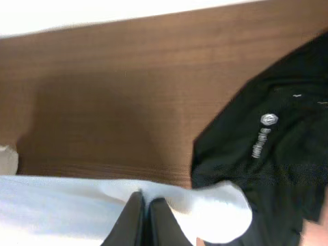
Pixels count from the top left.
**Question:** Tell me: the point at column 3, row 68 or the point at column 117, row 171, which is nearer the camera?
**Answer:** The point at column 117, row 171.

**Question:** Estimate depth: the small white logo near column 269, row 120. Use centimeters. No need to be exact. Spell it out.
**Answer:** Forty-four centimetres.

**Question:** The point at column 97, row 147 further away than the point at column 266, row 144? Yes or no?
**Answer:** Yes.

**Question:** From the camera, how far is the point at column 210, row 138? Use centimeters. No need to be exact. Spell it out.
**Answer:** Forty-six centimetres.

**Question:** How far into the scene is the point at column 294, row 201, counting from the camera? Use centimeters. No need to be exact. Spell it out.
**Answer:** Thirty-nine centimetres.

